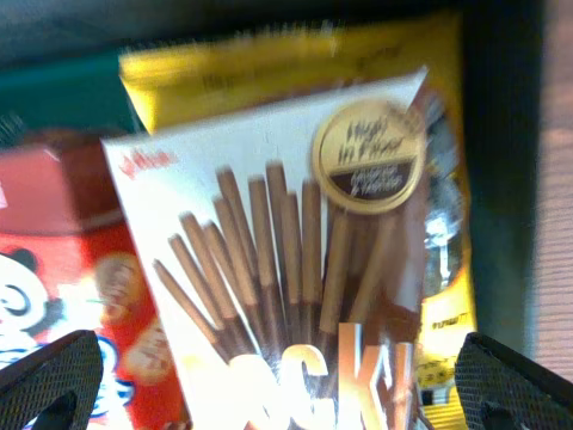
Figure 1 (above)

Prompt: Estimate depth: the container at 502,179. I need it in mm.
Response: The container at 502,179 sits about 118 mm away.

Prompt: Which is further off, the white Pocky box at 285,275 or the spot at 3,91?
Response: That's the spot at 3,91.

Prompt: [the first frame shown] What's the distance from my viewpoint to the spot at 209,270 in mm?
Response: Roughly 97 mm.

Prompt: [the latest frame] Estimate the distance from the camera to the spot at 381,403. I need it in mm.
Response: About 107 mm.

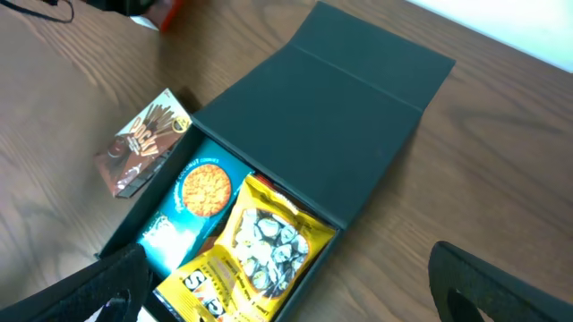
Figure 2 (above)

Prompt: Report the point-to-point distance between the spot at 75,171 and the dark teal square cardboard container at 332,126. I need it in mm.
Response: That's roughly 393 mm.

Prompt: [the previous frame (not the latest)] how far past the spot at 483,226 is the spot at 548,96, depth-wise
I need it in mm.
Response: 42 mm behind.

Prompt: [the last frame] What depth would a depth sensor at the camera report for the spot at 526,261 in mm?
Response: 292 mm, roughly.

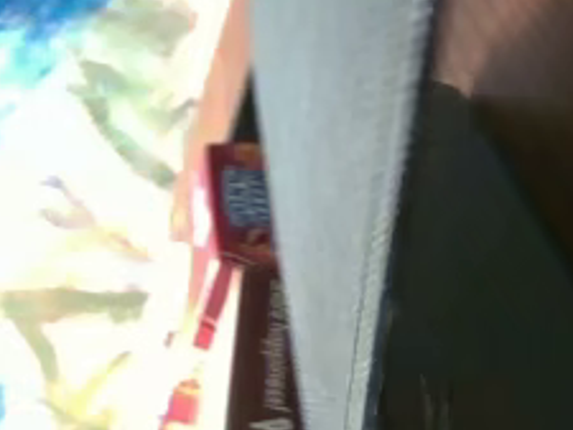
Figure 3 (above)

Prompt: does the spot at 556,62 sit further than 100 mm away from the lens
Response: yes

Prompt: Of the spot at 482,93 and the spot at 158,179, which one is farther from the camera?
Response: Looks like the spot at 158,179.

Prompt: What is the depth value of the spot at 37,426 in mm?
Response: About 1517 mm.

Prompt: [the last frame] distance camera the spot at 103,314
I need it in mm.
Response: About 1443 mm from the camera.

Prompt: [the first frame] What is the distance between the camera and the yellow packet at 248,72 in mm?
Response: Somewhere near 113 mm.

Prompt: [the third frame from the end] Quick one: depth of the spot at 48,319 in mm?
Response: Estimated at 105 mm.

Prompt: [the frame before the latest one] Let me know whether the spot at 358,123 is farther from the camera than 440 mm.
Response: no

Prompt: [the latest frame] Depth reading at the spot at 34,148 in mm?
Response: Somewhere near 1325 mm.

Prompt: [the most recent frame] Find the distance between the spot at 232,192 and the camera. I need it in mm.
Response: 251 mm.

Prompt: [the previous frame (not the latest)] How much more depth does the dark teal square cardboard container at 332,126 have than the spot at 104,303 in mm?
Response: 248 mm behind.

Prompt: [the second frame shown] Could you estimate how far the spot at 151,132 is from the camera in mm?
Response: Around 390 mm.

